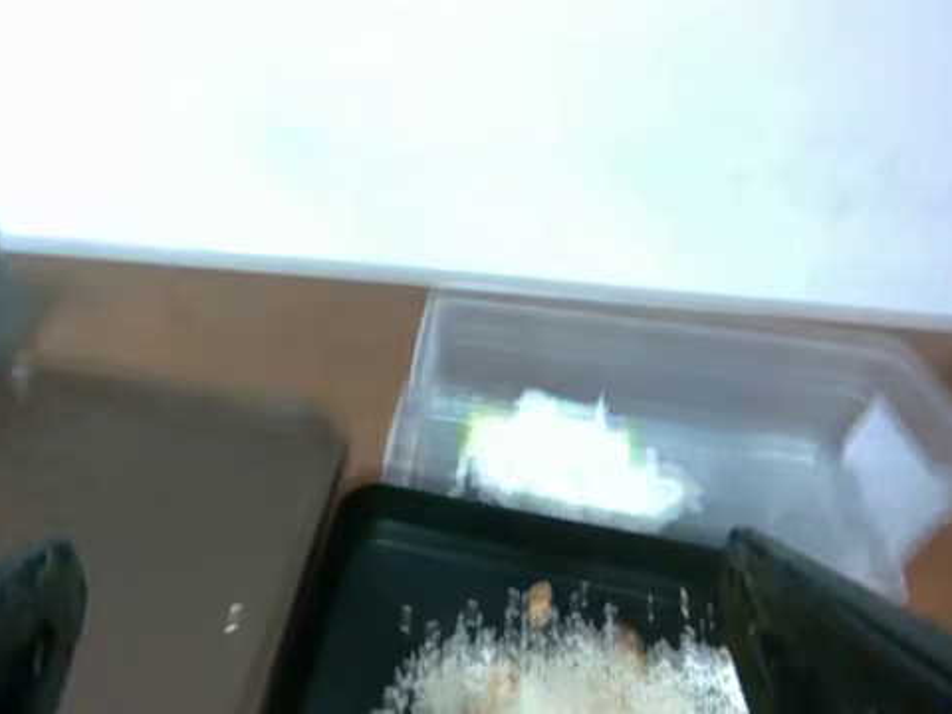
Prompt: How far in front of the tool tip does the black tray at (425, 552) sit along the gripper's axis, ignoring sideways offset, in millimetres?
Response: 241 mm.

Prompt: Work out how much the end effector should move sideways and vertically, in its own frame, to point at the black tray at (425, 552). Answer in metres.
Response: Right by 0.022 m, down by 0.207 m.

